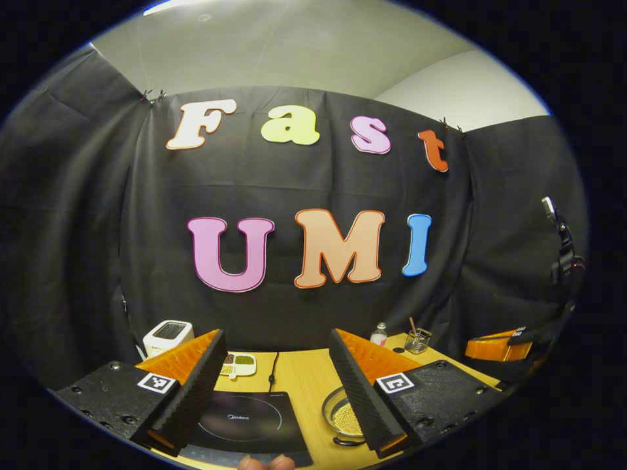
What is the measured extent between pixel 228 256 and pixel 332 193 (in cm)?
45.9

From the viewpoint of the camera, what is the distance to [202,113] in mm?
693

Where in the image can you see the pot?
[341, 412]

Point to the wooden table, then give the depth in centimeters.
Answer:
(305, 382), 52.1 centimeters

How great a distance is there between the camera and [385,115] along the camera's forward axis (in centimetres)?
81.7

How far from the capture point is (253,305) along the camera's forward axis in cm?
70.5

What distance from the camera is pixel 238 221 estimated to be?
0.695m

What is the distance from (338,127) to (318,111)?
0.128 m

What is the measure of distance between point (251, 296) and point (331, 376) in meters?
0.448

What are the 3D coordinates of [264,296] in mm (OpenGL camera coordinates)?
(-173, -256, -711)

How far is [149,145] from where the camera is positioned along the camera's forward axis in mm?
626

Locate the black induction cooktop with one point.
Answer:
(247, 421)

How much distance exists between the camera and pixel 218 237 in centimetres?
68.0

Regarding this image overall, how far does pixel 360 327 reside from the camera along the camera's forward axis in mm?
808

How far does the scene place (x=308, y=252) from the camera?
2.384ft

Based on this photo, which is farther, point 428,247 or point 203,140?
point 428,247

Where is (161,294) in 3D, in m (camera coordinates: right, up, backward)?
(-0.592, -0.271, -0.635)

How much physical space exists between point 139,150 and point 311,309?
1085mm

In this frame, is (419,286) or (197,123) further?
(419,286)
